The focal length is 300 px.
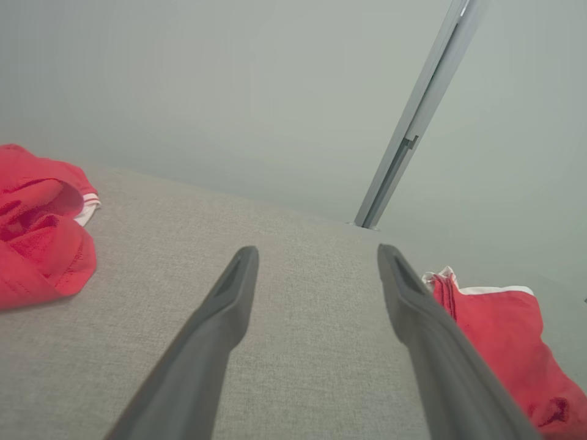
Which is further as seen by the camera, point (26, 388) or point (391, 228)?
point (391, 228)

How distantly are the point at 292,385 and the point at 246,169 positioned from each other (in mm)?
557

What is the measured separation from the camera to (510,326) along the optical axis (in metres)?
0.25

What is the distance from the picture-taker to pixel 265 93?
0.63m

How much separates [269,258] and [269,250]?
0.050ft

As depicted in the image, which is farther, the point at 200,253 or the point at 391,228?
the point at 391,228

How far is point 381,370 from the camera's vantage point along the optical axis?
0.23 meters

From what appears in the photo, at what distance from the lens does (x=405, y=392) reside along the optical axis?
8.78 inches

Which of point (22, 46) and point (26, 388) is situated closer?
point (26, 388)

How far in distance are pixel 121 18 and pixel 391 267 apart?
67.4 centimetres

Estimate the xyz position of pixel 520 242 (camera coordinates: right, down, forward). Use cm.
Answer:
(69.9, 6.7, 84.7)

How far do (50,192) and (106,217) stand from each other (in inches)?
2.28

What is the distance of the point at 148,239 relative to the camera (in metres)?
0.30

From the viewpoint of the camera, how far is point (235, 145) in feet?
2.21

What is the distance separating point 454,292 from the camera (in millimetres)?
288

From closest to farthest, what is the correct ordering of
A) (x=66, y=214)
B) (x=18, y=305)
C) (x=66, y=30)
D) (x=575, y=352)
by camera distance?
(x=18, y=305)
(x=66, y=214)
(x=575, y=352)
(x=66, y=30)

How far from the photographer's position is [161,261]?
0.27 meters

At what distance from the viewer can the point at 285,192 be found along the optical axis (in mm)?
738

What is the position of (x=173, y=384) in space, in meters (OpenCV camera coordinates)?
(-0.025, 0.034, 0.062)

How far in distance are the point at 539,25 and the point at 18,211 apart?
2.960 feet

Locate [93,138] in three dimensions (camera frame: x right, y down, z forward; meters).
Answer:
(-0.403, -0.165, 0.642)

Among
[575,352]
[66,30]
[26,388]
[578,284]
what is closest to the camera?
[26,388]

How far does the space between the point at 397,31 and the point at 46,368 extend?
713 millimetres
